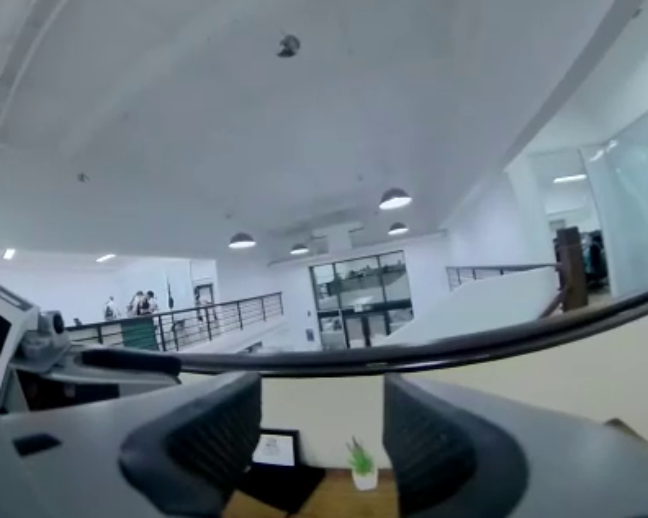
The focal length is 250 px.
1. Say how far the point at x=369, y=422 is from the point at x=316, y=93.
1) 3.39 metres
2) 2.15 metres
1) 3.39 metres
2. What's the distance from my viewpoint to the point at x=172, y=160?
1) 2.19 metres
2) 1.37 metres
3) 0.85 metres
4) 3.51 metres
4) 3.51 metres
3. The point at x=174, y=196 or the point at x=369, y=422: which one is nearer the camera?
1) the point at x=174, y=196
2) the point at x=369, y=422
2) the point at x=369, y=422
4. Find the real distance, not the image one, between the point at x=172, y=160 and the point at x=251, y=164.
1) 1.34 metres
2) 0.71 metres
1) 1.34 metres
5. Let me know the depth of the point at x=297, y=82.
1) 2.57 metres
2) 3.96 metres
1) 2.57 metres
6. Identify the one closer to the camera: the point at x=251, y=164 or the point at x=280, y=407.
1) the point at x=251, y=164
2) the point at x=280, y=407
2) the point at x=280, y=407
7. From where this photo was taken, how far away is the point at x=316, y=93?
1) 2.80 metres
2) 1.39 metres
1) 2.80 metres
